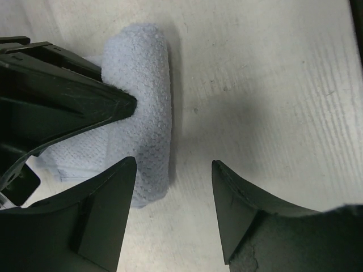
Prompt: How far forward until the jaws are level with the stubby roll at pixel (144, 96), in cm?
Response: 3.7

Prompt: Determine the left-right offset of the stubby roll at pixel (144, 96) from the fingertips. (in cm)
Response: 2.0 to the left

